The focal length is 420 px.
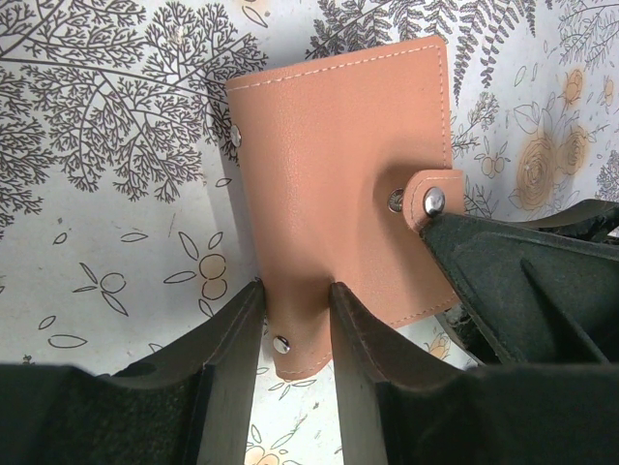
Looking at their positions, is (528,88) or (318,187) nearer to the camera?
(318,187)

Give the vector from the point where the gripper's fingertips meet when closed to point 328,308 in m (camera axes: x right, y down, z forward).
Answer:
(0.012, 0.007, 0.001)

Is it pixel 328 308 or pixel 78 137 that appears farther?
pixel 328 308

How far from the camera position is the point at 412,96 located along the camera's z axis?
141mm

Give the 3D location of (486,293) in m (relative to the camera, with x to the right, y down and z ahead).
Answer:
(0.059, 0.020, 0.138)

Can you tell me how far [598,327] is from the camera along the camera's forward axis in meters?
0.15

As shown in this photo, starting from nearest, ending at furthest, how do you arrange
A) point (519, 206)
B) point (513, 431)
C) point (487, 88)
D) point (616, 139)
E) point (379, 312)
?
point (513, 431)
point (379, 312)
point (487, 88)
point (519, 206)
point (616, 139)

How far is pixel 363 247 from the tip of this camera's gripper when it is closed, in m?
0.03

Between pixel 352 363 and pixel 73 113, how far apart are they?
3.81 inches

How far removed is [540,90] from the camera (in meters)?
0.23

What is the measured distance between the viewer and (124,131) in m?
0.12

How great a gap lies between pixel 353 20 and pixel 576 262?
0.12 metres

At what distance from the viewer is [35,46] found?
103 millimetres

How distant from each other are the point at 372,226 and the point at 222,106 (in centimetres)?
6.5

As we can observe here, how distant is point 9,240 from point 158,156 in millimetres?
45

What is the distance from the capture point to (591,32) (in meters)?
0.24

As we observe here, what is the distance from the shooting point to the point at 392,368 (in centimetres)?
7.4

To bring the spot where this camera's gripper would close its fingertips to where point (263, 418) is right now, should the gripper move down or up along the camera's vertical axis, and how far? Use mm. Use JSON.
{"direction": "down", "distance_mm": 54}

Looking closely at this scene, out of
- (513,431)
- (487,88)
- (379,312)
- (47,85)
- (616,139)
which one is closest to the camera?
(513,431)

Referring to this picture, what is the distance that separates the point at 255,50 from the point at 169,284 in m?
0.08

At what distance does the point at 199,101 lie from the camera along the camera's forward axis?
0.419ft

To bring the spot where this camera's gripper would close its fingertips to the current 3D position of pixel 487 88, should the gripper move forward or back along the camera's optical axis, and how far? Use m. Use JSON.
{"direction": "forward", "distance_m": 0.054}

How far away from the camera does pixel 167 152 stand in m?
0.12

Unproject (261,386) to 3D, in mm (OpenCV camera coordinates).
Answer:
(-19, 60, 160)

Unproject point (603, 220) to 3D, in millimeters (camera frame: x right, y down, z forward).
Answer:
(134, -5, 191)

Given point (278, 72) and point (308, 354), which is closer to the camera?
point (278, 72)

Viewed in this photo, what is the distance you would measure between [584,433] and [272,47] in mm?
135
